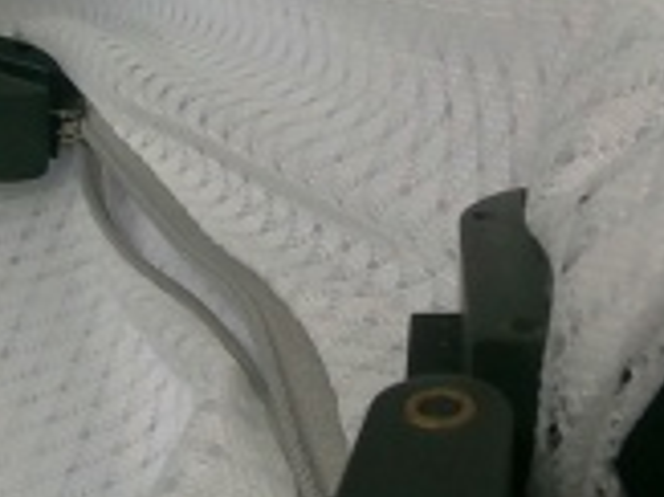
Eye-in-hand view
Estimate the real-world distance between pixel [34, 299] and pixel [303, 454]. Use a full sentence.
distance from pixel [34, 299] to pixel [303, 454] is roughly 9.6 cm
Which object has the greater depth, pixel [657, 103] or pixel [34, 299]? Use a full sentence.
Between pixel [34, 299] and pixel [657, 103], the one that lies farther from the camera is pixel [34, 299].
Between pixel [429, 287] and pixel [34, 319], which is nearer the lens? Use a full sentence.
Comparing pixel [34, 319] and pixel [429, 287], the smaller distance from the camera belongs to pixel [429, 287].
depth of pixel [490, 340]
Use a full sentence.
The depth at pixel [490, 340] is 8.0 cm.
